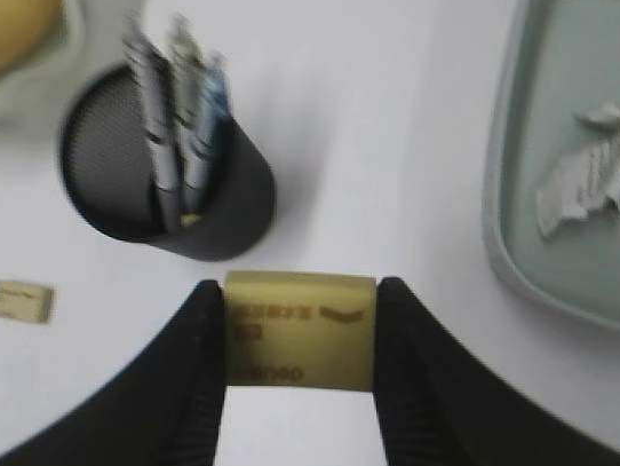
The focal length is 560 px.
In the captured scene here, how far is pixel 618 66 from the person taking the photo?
31.8 cm

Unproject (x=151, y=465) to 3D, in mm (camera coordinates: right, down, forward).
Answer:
(-18, 26, 64)

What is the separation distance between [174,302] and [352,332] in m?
0.237

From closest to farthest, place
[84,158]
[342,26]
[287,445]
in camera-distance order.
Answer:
[84,158] < [287,445] < [342,26]

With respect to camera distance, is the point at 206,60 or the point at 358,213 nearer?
the point at 358,213

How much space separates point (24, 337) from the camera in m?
0.346

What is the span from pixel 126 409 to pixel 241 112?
290 mm

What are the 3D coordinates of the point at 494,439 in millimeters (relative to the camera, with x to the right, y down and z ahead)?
(22, 24, 68)

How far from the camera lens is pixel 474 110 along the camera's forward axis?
32.7cm

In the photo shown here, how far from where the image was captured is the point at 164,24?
14.26 inches

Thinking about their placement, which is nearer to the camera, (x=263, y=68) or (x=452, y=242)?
(x=452, y=242)

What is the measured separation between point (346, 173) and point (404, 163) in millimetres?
35

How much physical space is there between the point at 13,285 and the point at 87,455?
318mm

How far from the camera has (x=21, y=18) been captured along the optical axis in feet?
1.100

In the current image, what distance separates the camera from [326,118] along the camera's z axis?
339 millimetres

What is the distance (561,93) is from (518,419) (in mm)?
294

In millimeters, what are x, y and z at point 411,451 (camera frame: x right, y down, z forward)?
(16, 34, 91)

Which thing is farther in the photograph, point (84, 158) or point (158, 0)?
point (158, 0)

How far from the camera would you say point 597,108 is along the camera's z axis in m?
0.316

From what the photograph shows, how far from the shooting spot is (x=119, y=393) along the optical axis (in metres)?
0.079

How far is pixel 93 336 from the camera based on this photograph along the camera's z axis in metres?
0.339

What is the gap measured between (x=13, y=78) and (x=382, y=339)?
0.363 meters

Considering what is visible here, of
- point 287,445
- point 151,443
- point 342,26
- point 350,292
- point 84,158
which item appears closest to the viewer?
point 151,443
